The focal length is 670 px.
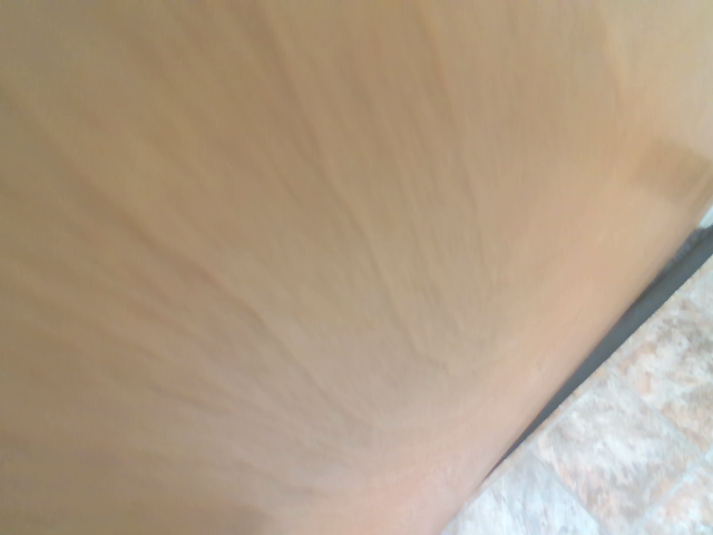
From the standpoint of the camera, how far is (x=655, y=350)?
3.868 feet

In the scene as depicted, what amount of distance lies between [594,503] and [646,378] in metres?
0.229

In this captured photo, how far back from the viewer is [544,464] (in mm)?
1133

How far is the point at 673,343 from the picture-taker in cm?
118.0

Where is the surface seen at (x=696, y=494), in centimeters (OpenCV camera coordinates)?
(54.6, 37.4, 109.7)

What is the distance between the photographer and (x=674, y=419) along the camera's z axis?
1139 mm

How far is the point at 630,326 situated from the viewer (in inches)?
47.20

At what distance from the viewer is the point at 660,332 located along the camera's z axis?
3.901 feet

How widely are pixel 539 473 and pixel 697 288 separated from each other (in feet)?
1.429

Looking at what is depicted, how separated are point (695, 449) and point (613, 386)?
0.158 meters

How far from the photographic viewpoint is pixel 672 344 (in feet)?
3.870

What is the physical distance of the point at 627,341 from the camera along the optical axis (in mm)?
1189

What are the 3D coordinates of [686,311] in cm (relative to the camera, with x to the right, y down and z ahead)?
(57.7, 8.7, 119.8)

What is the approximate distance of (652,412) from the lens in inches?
45.06

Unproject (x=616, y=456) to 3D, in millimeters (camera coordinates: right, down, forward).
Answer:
(427, 321, 1126)
